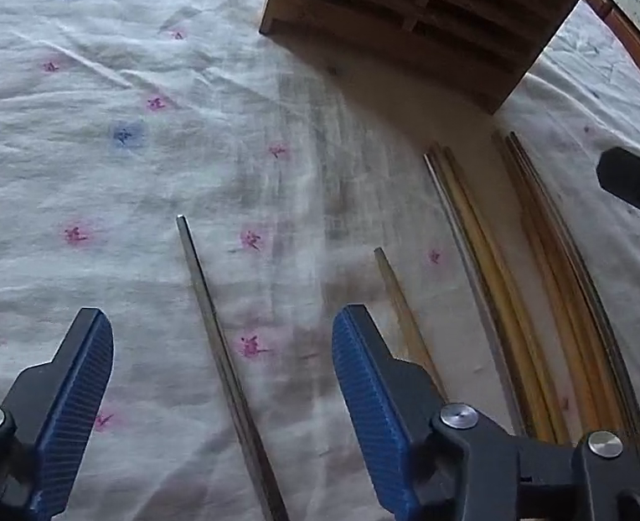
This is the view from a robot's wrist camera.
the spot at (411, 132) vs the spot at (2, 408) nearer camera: the spot at (2, 408)
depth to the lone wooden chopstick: 19.7 centimetres
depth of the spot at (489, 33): 25.4 centimetres
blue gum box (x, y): not in the image
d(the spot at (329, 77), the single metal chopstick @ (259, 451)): 18.3 centimetres
